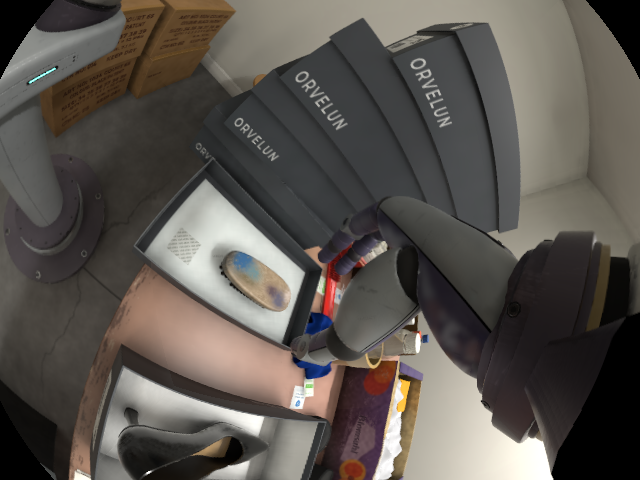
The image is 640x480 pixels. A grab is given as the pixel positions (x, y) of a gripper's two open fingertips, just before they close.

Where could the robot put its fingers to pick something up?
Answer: [[240, 309], [261, 260]]

